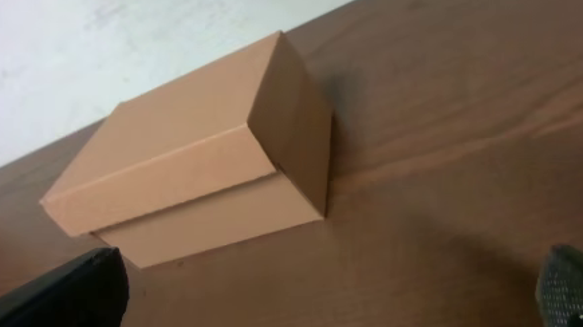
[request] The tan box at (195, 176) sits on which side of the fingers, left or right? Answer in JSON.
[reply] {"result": "left"}
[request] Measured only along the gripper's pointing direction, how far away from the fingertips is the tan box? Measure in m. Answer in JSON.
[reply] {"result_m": 0.180}
